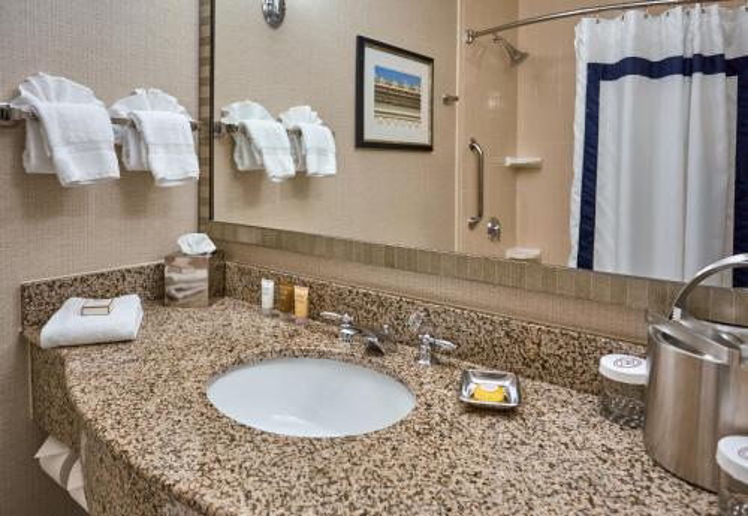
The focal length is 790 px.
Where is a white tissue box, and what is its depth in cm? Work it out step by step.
Pixel: (187, 280)
Edge pixels: (184, 307), (190, 255)
Size in pixels = √((190 - 184)² + (307 - 255)²) = 52 px
True size ≈ 12.9 cm
Depth = focal length · true size / size in pixels = 790 · 12.9 / 52 = 196.0 cm
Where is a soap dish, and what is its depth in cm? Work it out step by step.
Pixel: (489, 382)
Edge pixels: (463, 383), (518, 392)
Size in pixels = √((518 - 463)² + (392 - 383)²) = 56 px
True size ≈ 10.1 cm
Depth = focal length · true size / size in pixels = 790 · 10.1 / 56 = 142.5 cm
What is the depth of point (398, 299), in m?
1.65
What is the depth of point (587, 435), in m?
1.27
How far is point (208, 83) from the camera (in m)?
2.03
